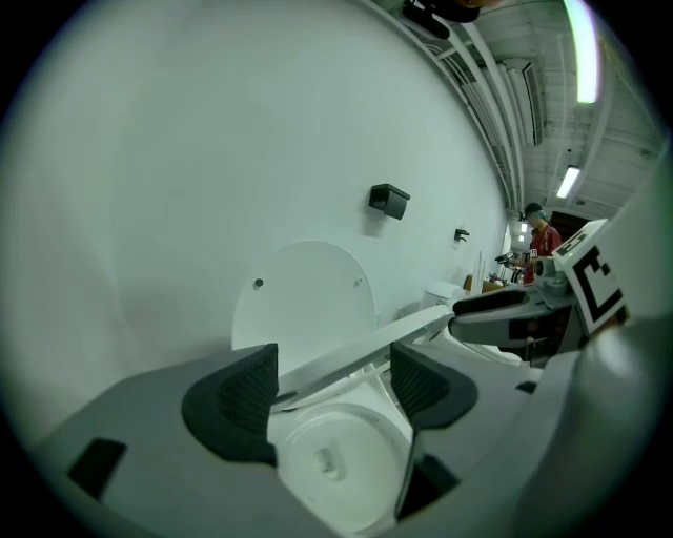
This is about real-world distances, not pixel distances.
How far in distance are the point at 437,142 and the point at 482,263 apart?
51.73 inches

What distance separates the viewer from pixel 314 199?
582mm

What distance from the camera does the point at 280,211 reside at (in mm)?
534

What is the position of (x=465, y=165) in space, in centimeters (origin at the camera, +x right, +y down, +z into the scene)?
(127.9, -100.1, 112.5)

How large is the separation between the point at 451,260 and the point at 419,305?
1.982 ft

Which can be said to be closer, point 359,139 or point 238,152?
point 238,152

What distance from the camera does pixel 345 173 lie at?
610mm

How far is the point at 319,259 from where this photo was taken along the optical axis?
353mm

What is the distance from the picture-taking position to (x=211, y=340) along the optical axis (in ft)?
1.706

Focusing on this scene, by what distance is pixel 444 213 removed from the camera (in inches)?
42.45

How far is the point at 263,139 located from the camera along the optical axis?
0.424 m

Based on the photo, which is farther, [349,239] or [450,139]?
[450,139]

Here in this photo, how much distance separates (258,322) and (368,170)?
2.414 ft

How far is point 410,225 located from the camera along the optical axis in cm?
89.8

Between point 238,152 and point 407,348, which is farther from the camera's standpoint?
point 238,152

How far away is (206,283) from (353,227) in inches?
25.02

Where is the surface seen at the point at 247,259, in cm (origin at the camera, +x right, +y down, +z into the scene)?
(-31.2, -2.9, 52.4)
